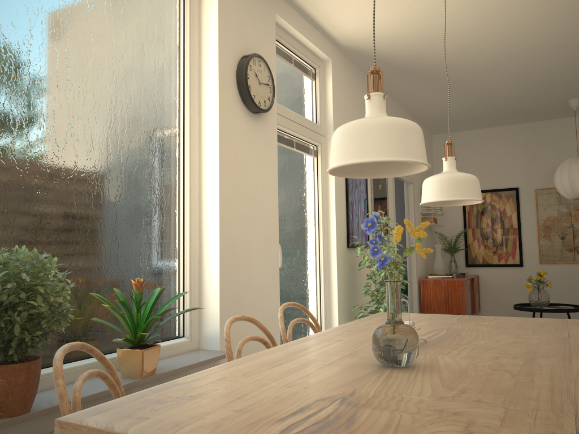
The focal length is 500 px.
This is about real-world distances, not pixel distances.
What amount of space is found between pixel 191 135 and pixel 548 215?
5891 mm

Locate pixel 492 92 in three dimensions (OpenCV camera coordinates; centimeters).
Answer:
(236, -140, 584)

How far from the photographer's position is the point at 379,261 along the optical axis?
1.29 meters

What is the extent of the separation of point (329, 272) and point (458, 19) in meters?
2.30

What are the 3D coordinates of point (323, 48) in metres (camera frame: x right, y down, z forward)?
(0.28, -1.39, 4.24)

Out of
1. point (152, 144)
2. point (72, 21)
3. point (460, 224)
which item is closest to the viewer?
point (72, 21)

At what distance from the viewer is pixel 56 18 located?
7.07 feet

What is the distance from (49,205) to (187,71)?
120 cm

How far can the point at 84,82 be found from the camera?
2262mm

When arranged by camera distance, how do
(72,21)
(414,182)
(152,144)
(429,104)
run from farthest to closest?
1. (414,182)
2. (429,104)
3. (152,144)
4. (72,21)

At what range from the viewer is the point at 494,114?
267 inches

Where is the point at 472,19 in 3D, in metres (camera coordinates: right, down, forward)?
(1.46, -1.55, 4.00)

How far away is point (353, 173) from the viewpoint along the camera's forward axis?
4.02 ft

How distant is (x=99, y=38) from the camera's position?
7.72 feet

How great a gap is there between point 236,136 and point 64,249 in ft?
4.08

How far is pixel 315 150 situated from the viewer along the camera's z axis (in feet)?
14.0

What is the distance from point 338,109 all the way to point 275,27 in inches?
46.0

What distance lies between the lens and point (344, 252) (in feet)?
14.4

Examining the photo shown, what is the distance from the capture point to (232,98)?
9.79ft

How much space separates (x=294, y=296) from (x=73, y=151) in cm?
207

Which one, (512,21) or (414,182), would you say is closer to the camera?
(512,21)

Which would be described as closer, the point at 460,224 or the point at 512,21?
the point at 512,21

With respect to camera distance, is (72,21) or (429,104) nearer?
(72,21)
